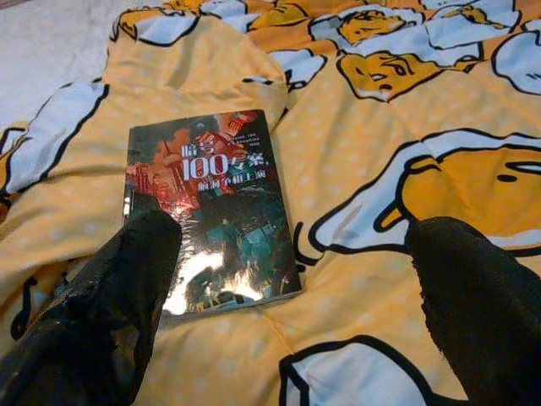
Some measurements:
viewer distance to the spot at pixel (165, 74):
441 mm
the spot at pixel (336, 211) camera range:
277 mm
the spot at pixel (261, 13)/the spot at pixel (491, 220) farther from lens:
the spot at pixel (261, 13)
